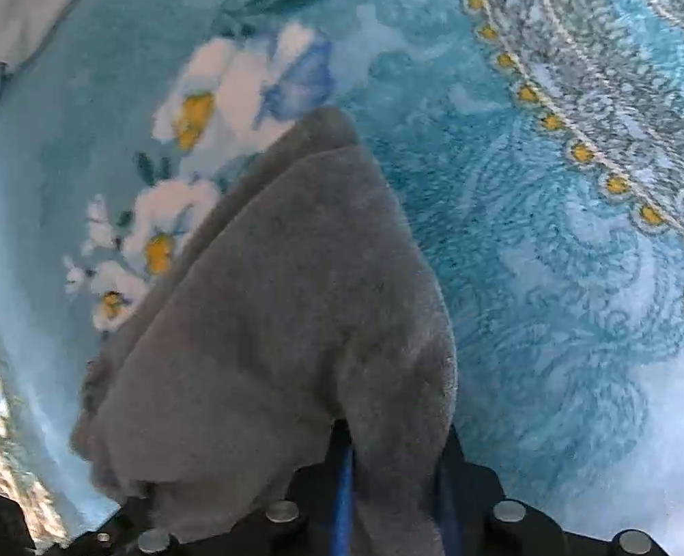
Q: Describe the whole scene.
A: A black gripper at the bottom of the view is holding a folded piece of soft grey fabric. Beneath it is a blue patterned cloth surface printed with white flowers on one side and pale swirling designs on the other. A decorative band with yellow dots along its edge curves across the top right corner.
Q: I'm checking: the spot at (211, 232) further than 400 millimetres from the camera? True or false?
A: false
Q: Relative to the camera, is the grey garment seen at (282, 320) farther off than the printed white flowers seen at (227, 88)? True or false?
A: false
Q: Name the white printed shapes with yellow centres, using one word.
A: Flowers
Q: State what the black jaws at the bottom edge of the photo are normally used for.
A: They are used for gripping and holding objects.
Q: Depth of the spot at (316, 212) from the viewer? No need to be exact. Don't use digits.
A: one hundred thirty-four millimetres
